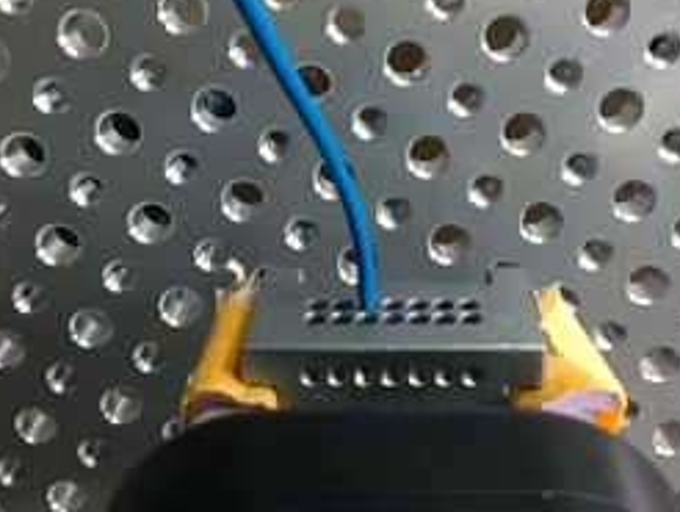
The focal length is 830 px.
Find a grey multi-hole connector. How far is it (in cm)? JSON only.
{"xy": [446, 350], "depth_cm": 11.3}
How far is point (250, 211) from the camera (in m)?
0.179
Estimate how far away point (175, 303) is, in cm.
18.2
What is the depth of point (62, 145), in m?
0.170
